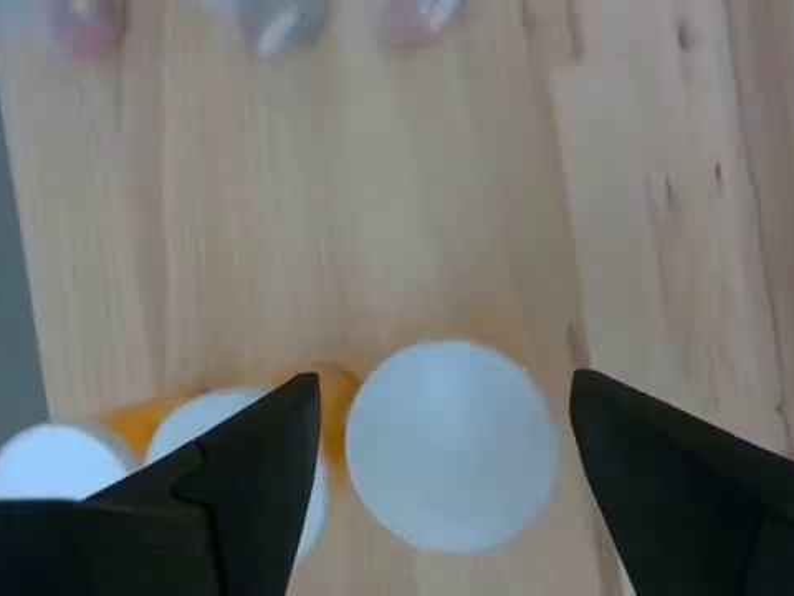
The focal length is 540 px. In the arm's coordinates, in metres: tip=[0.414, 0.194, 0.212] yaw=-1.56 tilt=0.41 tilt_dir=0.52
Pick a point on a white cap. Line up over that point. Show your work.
White cap: pixel (450, 431)
Where the gripper would land: (446, 396)
Error right in the picture: about 0.001 m
Error up in the picture: about -0.007 m
Picture right, in the arm's axes = (cos(yaw), sin(yaw)) = (cos(-1.56), sin(-1.56)) = (0.011, -1.000)
Picture up, in the arm's axes = (-sin(yaw), cos(yaw)) = (1.000, 0.011)
Move = error right * picture right + error up * picture up = 0.001 * (0.011, -1.000) + (-0.007) * (1.000, 0.011) = (-0.007, -0.001) m
Target = tip + move = (0.414, 0.194) + (-0.007, -0.001) = (0.407, 0.193) m
Length of the move = sqrt((-0.007)^2 + (-0.001)^2) = 0.007 m
Lined up before moving (within 0.02 m)? 0.007 < 0.02, so yes
